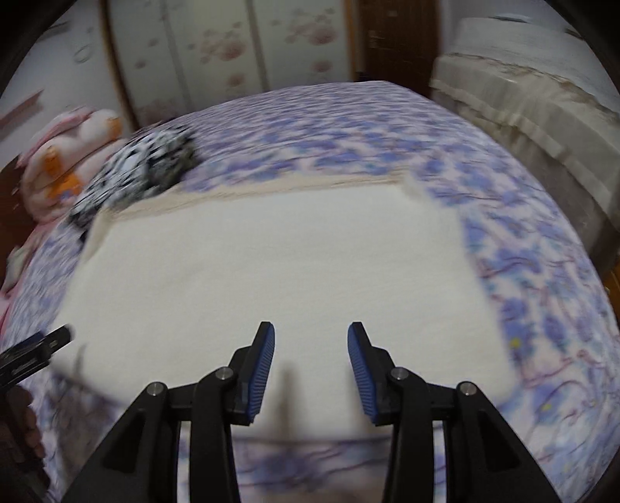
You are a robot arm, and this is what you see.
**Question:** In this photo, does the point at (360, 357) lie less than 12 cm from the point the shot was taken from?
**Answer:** yep

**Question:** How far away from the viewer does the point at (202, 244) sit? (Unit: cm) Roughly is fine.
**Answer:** It's about 28 cm away.

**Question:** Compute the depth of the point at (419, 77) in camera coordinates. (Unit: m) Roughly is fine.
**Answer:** The point at (419, 77) sits about 1.75 m away.

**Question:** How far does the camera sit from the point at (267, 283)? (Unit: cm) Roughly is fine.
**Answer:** 23 cm or so.

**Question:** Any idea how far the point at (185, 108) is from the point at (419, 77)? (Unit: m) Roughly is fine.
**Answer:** Roughly 2.40 m in a straight line.

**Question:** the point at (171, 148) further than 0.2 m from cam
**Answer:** yep

